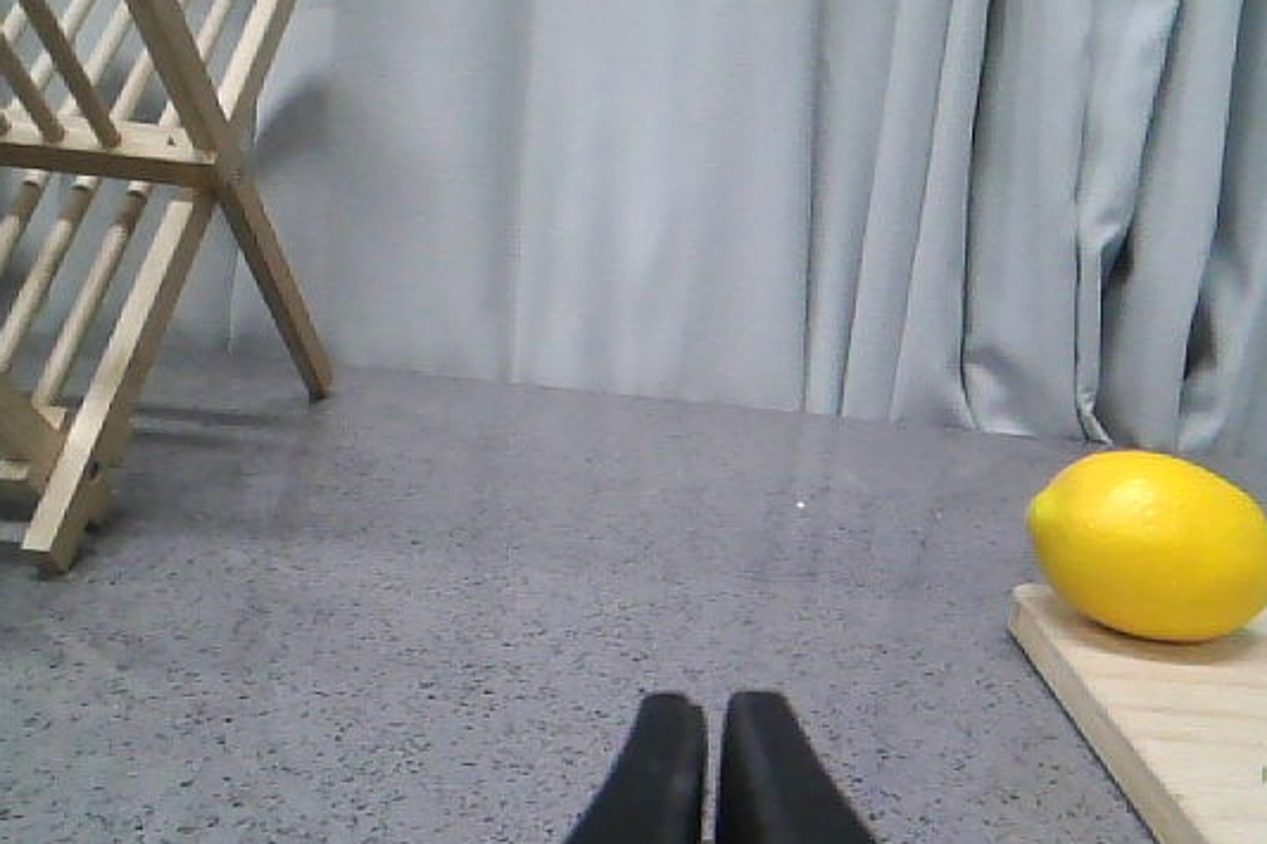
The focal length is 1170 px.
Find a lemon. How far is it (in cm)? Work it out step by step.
Location: (1154, 548)
Edges: (1113, 629), (1196, 463)
Size in pixels = sqrt((1196 - 1113)^2 + (629 - 463)^2) = 186 px
Physical size ≈ 6.4 cm
Depth = focal length * physical size / size in pixels = 1170 * 6.4 / 186 = 40.3 cm
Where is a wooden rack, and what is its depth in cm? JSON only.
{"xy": [86, 208], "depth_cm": 51.7}
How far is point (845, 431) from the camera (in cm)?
73.7
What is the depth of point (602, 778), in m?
0.327
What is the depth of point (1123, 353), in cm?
77.0
